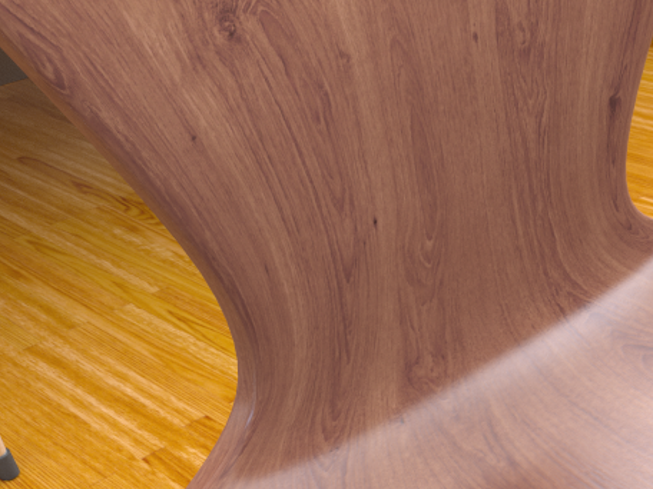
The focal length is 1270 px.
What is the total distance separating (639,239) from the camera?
18.8 inches

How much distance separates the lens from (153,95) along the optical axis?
32 centimetres

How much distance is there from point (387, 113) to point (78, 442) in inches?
29.8

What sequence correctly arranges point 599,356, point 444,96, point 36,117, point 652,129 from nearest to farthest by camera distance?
point 444,96, point 599,356, point 652,129, point 36,117

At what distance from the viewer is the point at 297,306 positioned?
367 millimetres

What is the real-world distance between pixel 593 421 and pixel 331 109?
14 cm

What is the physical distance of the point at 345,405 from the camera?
1.27ft

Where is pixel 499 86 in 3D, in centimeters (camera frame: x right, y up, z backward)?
(6, 5, -42)

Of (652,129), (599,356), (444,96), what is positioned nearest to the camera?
(444,96)

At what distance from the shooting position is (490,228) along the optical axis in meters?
0.42

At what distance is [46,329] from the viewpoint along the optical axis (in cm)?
126

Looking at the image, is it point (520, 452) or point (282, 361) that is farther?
point (520, 452)

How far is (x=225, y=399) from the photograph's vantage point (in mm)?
1129

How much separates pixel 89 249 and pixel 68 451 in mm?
402

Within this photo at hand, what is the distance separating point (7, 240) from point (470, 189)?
3.68 ft

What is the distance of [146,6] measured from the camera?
32 cm

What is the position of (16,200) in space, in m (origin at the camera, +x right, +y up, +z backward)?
(-0.39, 0.05, -1.56)

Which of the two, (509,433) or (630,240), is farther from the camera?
(630,240)

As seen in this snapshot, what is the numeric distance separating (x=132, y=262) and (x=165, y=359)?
222 mm

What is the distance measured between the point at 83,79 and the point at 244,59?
0.05 meters

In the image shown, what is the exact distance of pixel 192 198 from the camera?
33 cm

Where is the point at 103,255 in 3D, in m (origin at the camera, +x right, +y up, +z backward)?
(-0.25, -0.01, -1.41)

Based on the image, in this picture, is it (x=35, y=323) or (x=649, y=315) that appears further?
(x=35, y=323)
